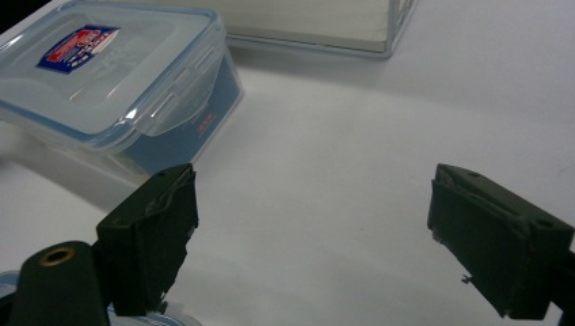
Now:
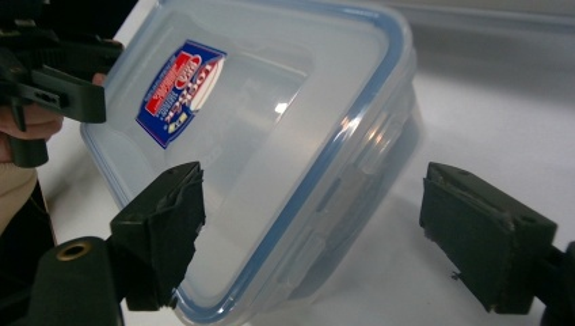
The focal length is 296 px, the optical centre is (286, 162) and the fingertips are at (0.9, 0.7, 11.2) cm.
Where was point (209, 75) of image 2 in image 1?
[106, 37]
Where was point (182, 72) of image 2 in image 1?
[83, 38]
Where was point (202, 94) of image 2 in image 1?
[101, 46]
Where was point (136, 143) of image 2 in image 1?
[35, 79]
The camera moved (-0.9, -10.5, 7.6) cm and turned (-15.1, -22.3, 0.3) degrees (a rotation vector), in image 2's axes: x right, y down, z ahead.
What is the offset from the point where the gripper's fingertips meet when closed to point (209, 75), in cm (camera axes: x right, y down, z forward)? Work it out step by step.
Match in image 1: (106, 37)
Lens distortion: small
Without the rotation = (106, 37) rotated by (15.1, 22.3, -0.3) degrees = (224, -40)
Parallax in y = -40 - 75 = -115 px
Pixels from centre = -40 - 162 = -202 px
Depth = (focal length · move down - pixels from centre · move ahead) / parallax = (296 · (-10.5) - (-202) · 7.6) / (-115) = (-3108 - (-1535.2)) / (-115) = -1572.8 / (-115) = 13.7 cm
Right of the camera = (x - centre x) · depth / focal length = (209 - 286) · 13.7 / 296 = -3.6 cm
Down from the camera = (y - centre y) · depth / focal length = (75 - 162) · 13.7 / 296 = -4.0 cm
From the fingertips = (right, down, depth) - fingertips = (-3.6, -4.0, 13.7) - (0.9, 0.7, 11.2) = (-4.5, -4.7, 2.5) cm
Would the fingertips close on that exact spot? no
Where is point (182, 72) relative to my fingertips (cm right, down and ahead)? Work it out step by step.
Match in image 1: (83, 38)
Lens distortion: small
Without the rotation = (83, 38) rotated by (15.1, 22.3, -0.3) degrees = (206, -34)
Parallax in y = -34 - 72 = -106 px
Pixels from centre = -34 - 162 = -196 px
Depth = (focal length · move down - pixels from centre · move ahead) / parallax = (296 · (-10.5) - (-196) · 7.6) / (-106) = (-3108 - (-1489.6)) / (-106) = -1618.4 / (-106) = 15.3 cm
Right of the camera = (x - centre x) · depth / focal length = (182 - 286) · 15.3 / 296 = -5.4 cm
Down from the camera = (y - centre y) · depth / focal length = (72 - 162) · 15.3 / 296 = -4.7 cm
From the fingertips = (right, down, depth) - fingertips = (-5.4, -4.7, 15.3) - (0.9, 0.7, 11.2) = (-6.3, -5.4, 4.1) cm
Would the fingertips close on that exact spot? no
